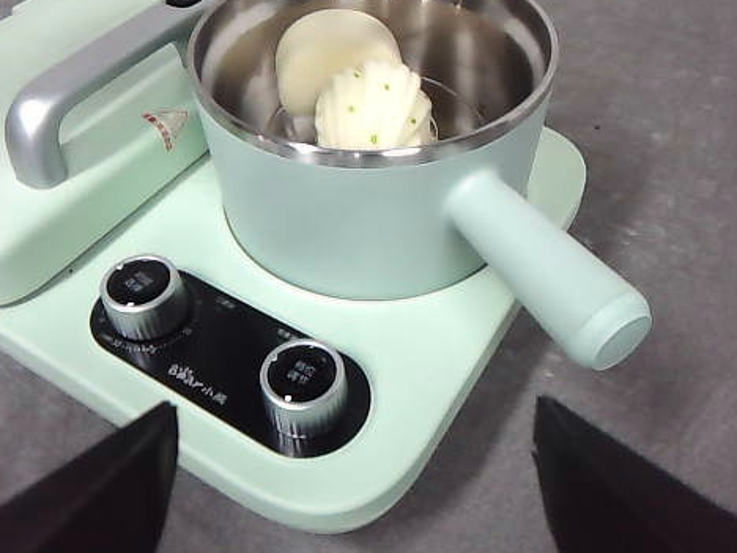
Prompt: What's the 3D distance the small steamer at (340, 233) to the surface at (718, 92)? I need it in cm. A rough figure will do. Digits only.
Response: 36

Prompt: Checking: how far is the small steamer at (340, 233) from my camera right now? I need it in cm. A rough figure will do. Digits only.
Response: 29

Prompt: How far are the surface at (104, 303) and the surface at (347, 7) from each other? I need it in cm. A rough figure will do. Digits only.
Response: 18

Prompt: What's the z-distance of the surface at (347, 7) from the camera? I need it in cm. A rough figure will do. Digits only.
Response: 35

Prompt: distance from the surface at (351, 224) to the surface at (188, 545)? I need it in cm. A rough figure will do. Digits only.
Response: 15

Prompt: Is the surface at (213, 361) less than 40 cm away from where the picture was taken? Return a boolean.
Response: true

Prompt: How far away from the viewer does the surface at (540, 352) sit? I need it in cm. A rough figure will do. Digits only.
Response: 37

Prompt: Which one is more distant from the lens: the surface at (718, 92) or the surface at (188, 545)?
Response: surface at (718, 92)

